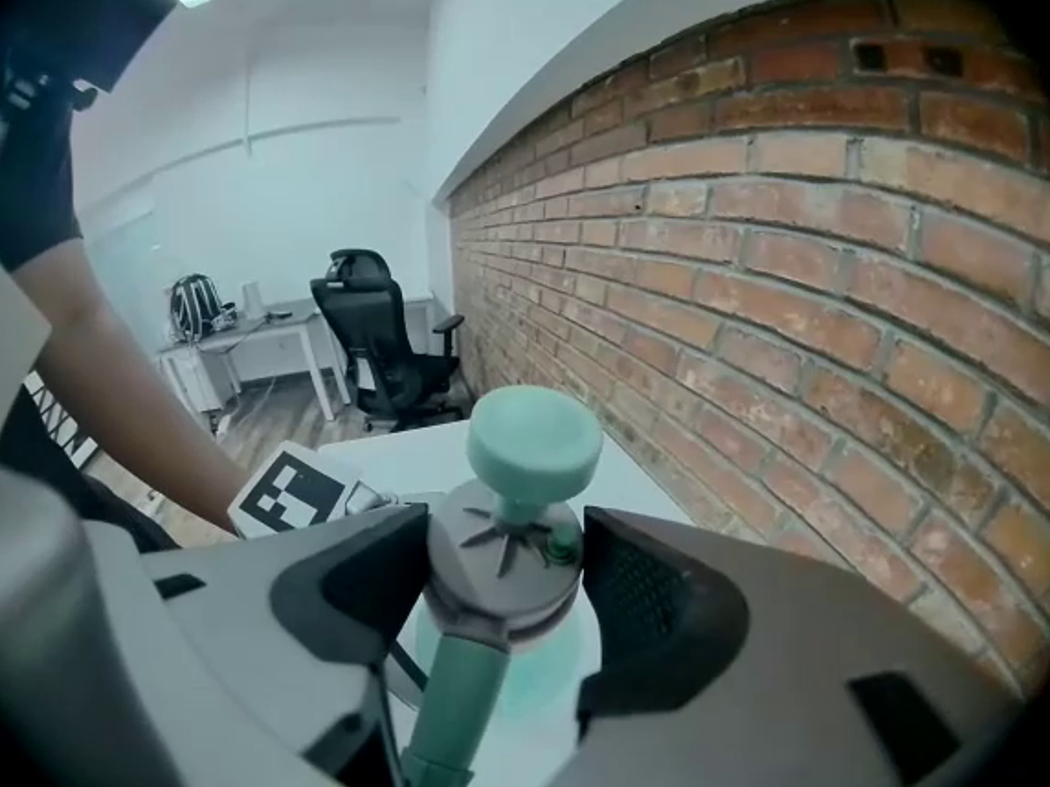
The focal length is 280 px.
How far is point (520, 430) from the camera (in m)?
0.067
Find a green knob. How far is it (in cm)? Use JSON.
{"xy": [533, 435], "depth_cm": 6.6}
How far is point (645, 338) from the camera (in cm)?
44.0
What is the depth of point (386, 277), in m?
1.002
